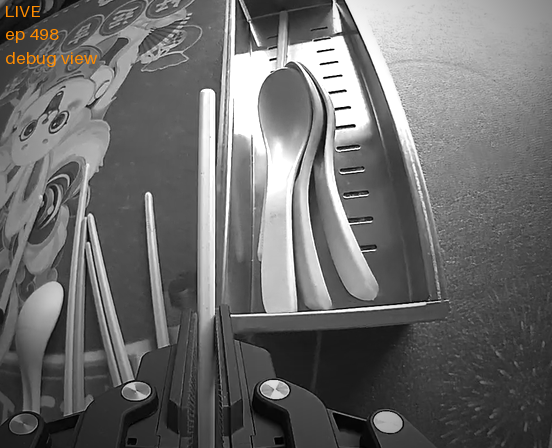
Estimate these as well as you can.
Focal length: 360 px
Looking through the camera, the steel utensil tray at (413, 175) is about 5.8 in away.
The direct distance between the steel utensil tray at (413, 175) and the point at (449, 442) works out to 4.8 in.
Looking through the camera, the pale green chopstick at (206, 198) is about 5.5 in away.
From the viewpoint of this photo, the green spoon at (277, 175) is 7.4 in away.
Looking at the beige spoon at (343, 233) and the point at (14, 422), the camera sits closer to the point at (14, 422).
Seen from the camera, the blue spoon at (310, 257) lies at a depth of 6.5 in.
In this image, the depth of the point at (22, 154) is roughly 11.7 in.
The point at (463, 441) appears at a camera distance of 5.0 in.
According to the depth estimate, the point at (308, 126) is 7.6 in from the camera.
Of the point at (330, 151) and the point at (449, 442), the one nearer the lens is the point at (449, 442).
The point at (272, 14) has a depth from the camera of 11.3 in.
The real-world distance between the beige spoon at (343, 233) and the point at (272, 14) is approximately 9.1 in.
